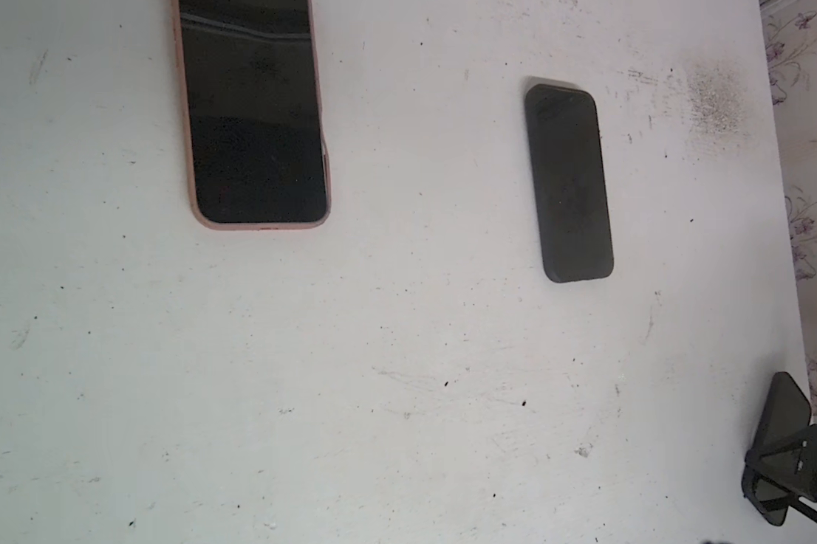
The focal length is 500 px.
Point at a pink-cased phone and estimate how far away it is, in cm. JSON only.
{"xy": [250, 81], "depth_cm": 27.8}
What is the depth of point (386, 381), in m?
0.316
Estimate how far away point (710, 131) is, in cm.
55.4
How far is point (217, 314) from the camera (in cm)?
26.8
